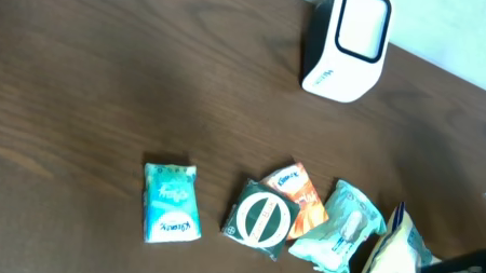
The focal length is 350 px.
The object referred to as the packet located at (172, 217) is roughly 3 in long.
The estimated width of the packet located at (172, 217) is 2 in.
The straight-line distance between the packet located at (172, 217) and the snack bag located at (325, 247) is 7 in.
